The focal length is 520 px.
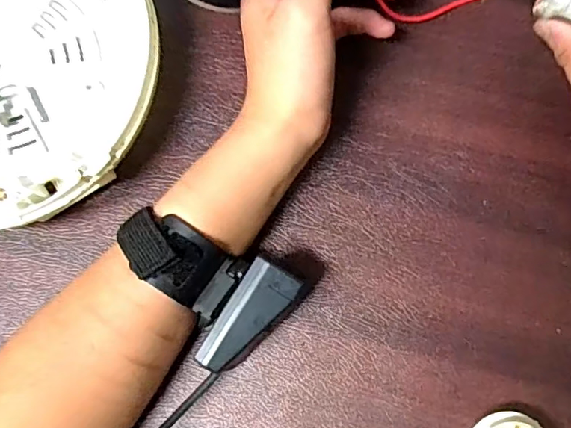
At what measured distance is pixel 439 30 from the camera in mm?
338

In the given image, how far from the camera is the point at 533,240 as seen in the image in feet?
1.000

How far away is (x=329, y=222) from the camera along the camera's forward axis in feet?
1.046

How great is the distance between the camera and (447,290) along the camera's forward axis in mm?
303

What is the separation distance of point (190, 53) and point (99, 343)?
194mm

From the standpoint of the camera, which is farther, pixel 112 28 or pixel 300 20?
pixel 112 28

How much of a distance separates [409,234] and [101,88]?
21.1cm

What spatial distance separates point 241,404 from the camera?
0.986 feet

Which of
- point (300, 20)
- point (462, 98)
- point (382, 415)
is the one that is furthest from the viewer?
point (462, 98)

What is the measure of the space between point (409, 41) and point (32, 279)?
280 mm

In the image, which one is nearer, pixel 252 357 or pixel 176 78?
pixel 252 357

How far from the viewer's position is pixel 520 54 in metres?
0.331

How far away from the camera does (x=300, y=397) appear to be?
11.73 inches

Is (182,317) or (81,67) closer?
(182,317)

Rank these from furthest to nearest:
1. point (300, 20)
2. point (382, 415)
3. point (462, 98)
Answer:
1. point (462, 98)
2. point (382, 415)
3. point (300, 20)

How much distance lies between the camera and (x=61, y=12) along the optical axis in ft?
1.157

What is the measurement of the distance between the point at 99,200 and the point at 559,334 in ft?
0.968

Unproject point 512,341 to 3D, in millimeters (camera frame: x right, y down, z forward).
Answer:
(136, 77, 293)

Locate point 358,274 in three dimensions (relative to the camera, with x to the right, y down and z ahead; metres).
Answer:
(0.046, 0.038, 0.310)

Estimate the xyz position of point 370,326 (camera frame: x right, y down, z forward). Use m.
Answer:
(0.052, 0.069, 0.303)

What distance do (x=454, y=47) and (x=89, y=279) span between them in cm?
25.9

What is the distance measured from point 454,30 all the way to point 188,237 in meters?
0.216

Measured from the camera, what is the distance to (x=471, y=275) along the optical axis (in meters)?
0.303
